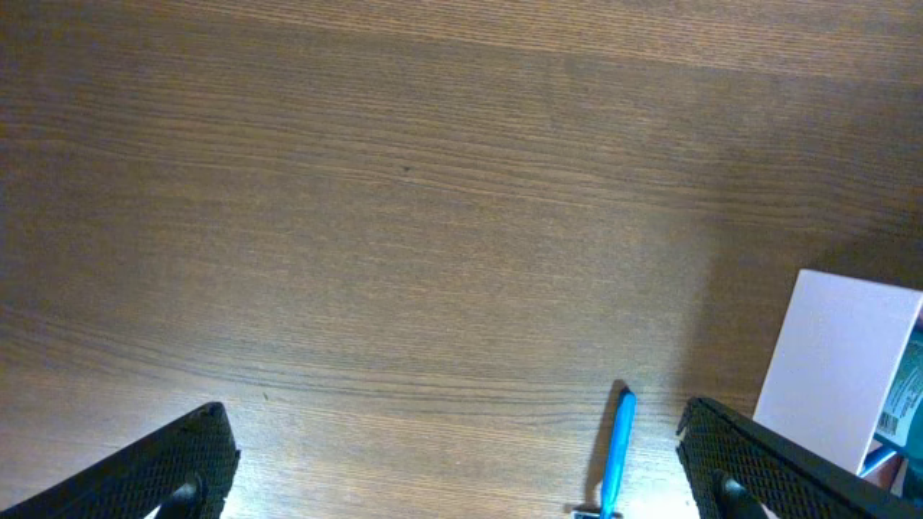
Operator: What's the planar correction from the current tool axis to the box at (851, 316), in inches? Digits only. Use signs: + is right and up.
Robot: (9.2, -3.2)
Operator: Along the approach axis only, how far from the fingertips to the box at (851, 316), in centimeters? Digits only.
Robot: 16.5
